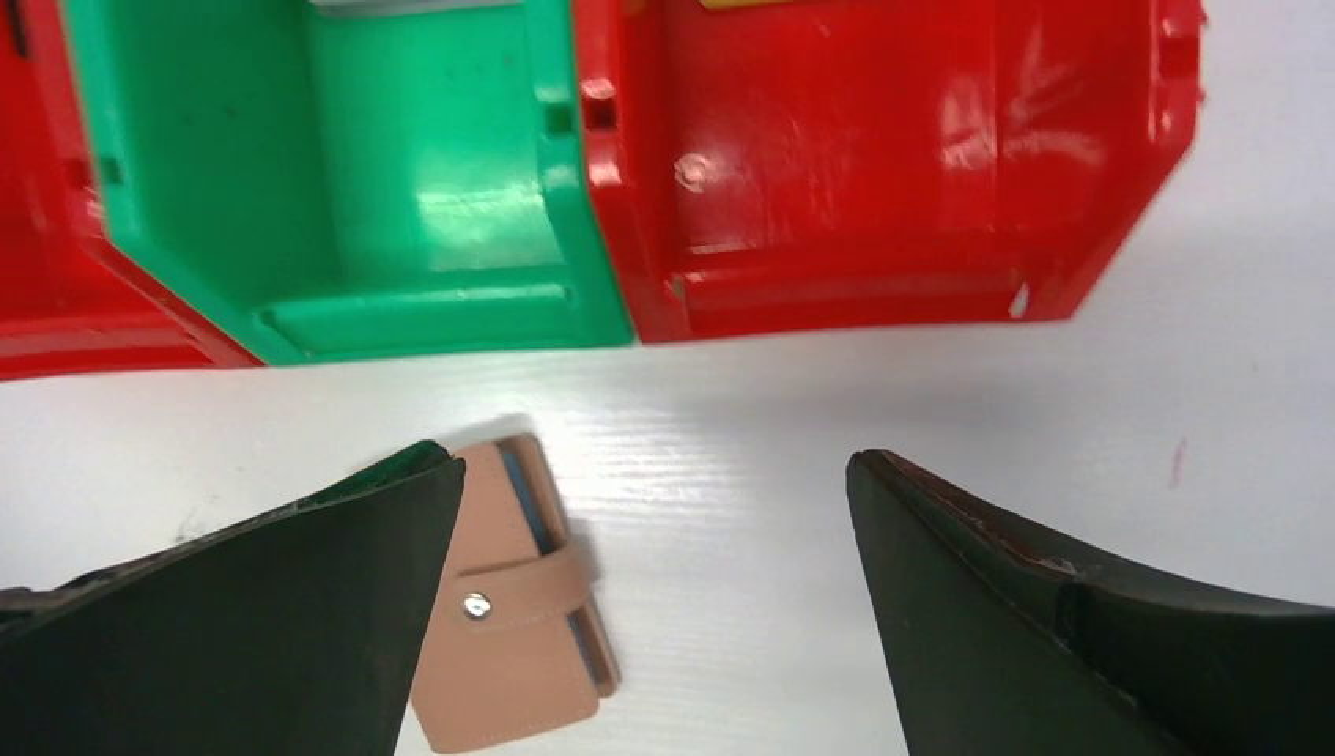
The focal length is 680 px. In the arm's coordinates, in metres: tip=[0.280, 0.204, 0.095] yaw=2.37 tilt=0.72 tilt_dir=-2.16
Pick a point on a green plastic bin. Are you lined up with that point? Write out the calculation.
Green plastic bin: pixel (340, 161)
Where the gripper would land if it went straight down: (692, 387)
Gap right in the picture: about -0.122 m
Gap up in the picture: about 0.075 m
Picture right, in the arm's axes = (cos(yaw), sin(yaw)) = (cos(2.37), sin(2.37)) = (-0.717, 0.697)
Picture up, in the arm's axes = (-sin(yaw), cos(yaw)) = (-0.697, -0.717)
Move = gap right * picture right + gap up * picture up = -0.122 * (-0.717, 0.697) + 0.075 * (-0.697, -0.717) = (0.035, -0.139) m
New position = tip + move = (0.280, 0.204) + (0.035, -0.139) = (0.315, 0.065) m
Length of the move = sqrt(0.035^2 + (-0.139)^2) = 0.143 m
Lined up (within 0.02 m)? 0.143 >= 0.02, so no
